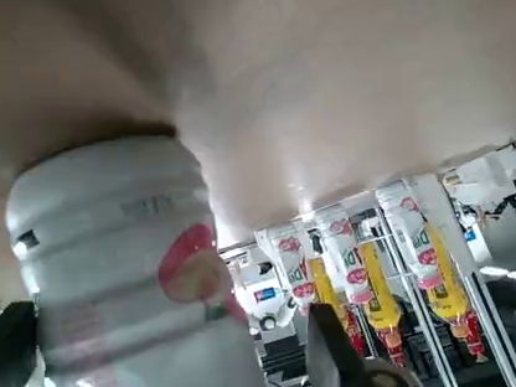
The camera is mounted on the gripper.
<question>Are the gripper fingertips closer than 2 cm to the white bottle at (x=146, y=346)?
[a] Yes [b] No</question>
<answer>[b] No</answer>
